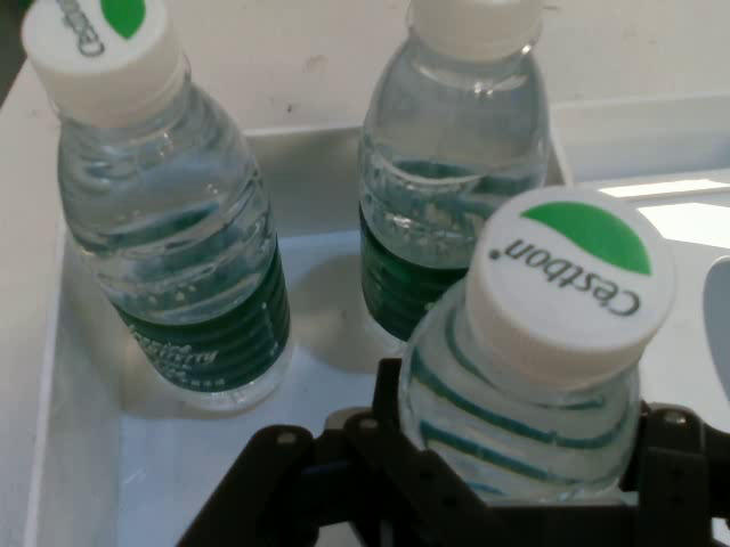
Between the surface at [469, 146] and the surface at [403, 456], the distance is 9.8 centimeters.
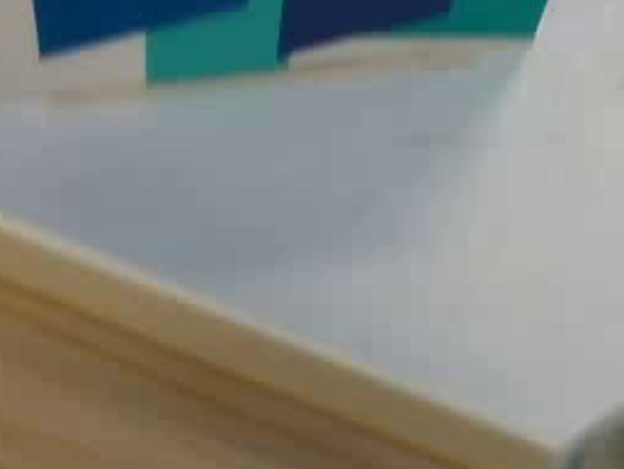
Between the surface at [491, 198] and the surface at [239, 195], the distance is 5.9 centimeters.
